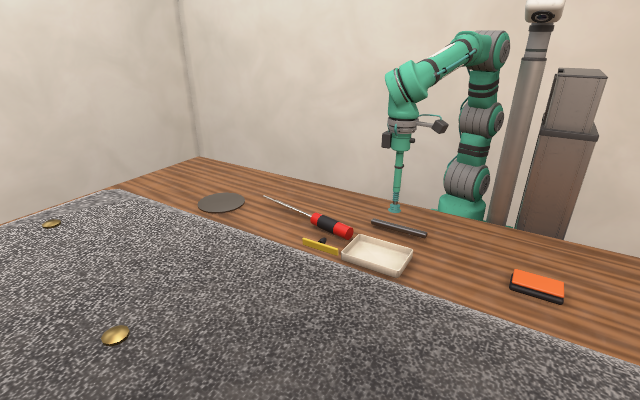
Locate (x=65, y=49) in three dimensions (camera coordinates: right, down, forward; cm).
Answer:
(-148.3, -87.7, 211.4)

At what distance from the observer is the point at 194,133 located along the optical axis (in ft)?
10.00

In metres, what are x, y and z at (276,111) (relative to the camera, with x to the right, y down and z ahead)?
(-0.306, -0.622, 2.551)

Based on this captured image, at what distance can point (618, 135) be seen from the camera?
1620 mm

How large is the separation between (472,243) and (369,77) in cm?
147.0

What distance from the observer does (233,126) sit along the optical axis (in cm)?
281.7

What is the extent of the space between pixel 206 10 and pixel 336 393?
278.8cm

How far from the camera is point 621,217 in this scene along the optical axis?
5.659ft

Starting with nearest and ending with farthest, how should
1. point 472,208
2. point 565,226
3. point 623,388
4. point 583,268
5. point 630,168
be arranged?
point 623,388 → point 583,268 → point 565,226 → point 472,208 → point 630,168

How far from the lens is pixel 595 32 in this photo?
1.53 m

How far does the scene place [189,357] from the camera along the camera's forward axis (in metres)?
0.40

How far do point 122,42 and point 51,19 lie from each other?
16.19 inches

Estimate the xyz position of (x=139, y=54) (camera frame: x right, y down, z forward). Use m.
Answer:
(-1.243, -1.002, 2.497)

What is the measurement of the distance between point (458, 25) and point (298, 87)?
1026mm

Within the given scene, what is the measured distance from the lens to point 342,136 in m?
2.35

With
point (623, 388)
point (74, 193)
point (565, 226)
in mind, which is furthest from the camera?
point (74, 193)

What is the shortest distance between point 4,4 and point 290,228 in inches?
80.96

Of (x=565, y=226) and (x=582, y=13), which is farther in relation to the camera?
(x=582, y=13)

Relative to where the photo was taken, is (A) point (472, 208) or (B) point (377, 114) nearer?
(A) point (472, 208)

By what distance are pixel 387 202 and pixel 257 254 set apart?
2.029ft

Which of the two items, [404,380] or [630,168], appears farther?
[630,168]

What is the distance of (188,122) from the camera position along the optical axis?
2.97 meters

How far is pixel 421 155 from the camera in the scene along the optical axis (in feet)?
6.96
